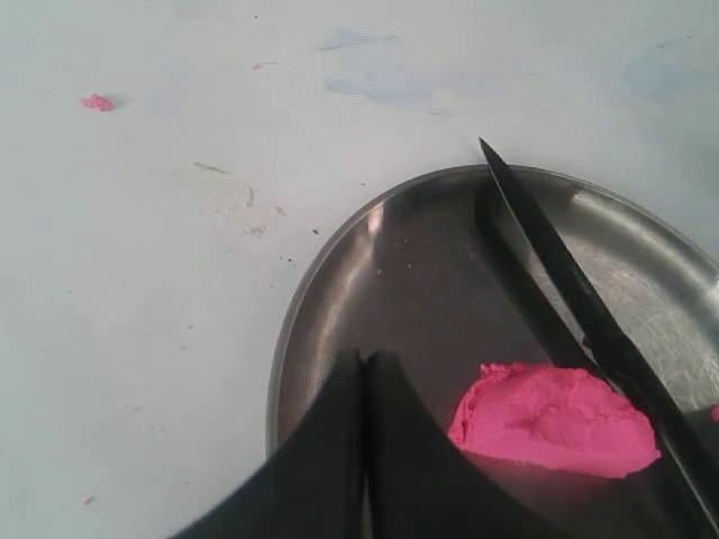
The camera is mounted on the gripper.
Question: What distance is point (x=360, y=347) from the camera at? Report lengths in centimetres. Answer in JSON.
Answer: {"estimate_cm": 22.7}

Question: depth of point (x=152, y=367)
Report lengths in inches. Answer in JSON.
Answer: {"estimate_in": 8.1}

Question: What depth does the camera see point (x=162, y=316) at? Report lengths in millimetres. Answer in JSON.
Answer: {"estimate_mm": 215}

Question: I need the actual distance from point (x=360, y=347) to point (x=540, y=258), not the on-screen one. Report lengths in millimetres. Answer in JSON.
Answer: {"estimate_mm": 101}

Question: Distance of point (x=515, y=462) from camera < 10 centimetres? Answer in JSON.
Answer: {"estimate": false}

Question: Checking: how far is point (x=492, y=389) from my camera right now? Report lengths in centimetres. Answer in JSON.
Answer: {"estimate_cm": 21.9}

